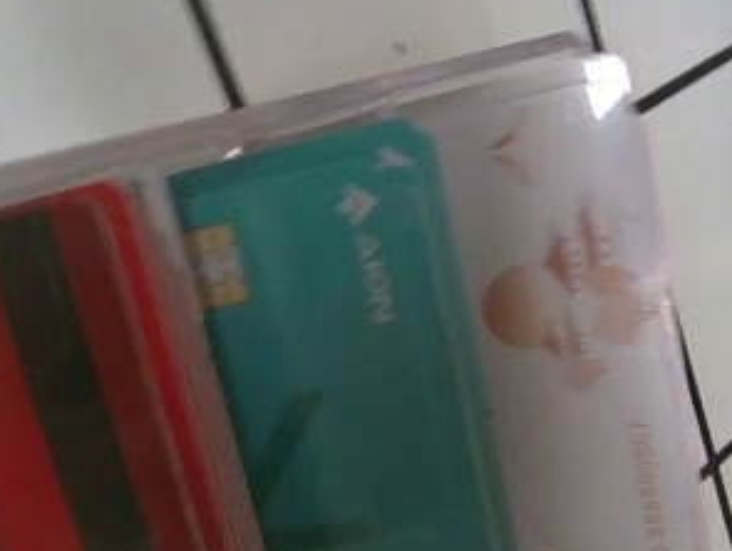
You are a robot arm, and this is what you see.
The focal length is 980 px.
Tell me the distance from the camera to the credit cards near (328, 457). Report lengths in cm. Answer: about 13 cm
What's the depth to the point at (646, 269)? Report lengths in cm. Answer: about 14 cm
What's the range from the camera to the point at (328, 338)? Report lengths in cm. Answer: about 13 cm
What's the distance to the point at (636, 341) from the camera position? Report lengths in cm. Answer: about 15 cm
